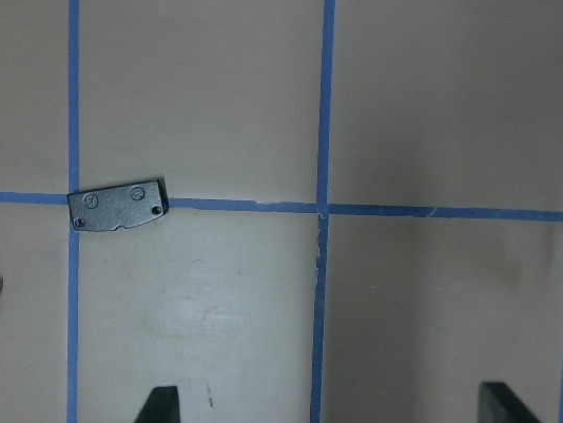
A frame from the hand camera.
Pixel (x=44, y=219) — depth?
A) 139 millimeters
B) 882 millimeters
C) 258 millimeters
D) 477 millimeters
D
Depth of pixel (x=522, y=257) from the viewer?
A) 460 millimeters
B) 161 millimeters
C) 272 millimeters
A
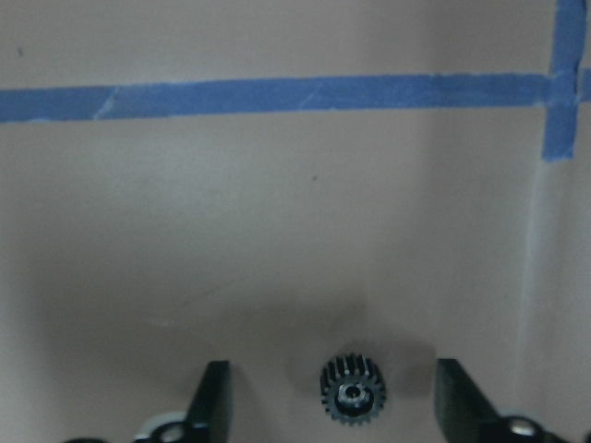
Pixel (x=115, y=181) — depth?
A) 136 millimeters
B) 81 millimeters
A
Depth of pixel (x=525, y=228) from the viewer?
A) 97 millimeters
B) 140 millimeters
B
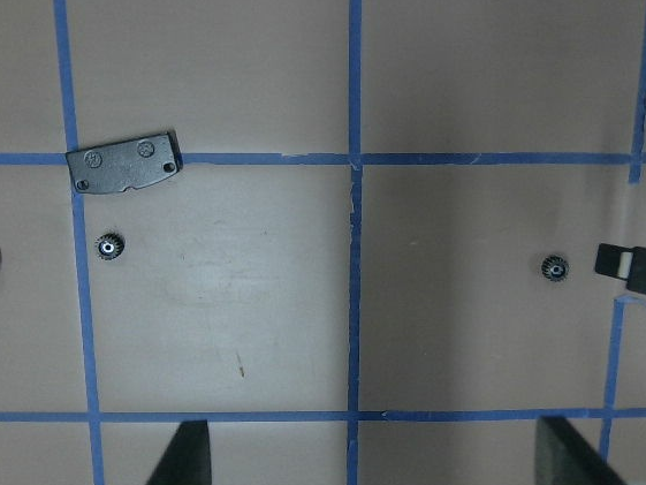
Pixel (x=65, y=196) — depth?
A) 948 millimeters
B) 461 millimeters
B
Depth of pixel (x=606, y=38) from the viewer?
A) 881 millimeters
B) 3563 millimeters
C) 438 millimeters
D) 1772 millimeters
C
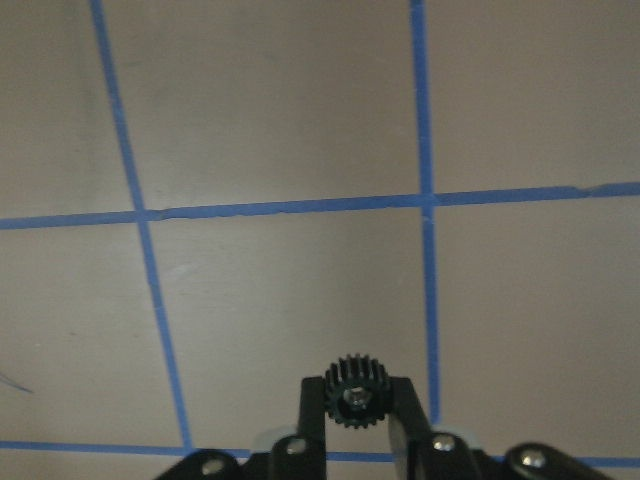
Pixel (x=341, y=250) — depth?
A) 694 millimeters
B) 218 millimeters
C) 389 millimeters
C
Depth of pixel (x=604, y=375) from the viewer?
A) 385 millimeters
B) 180 millimeters
A
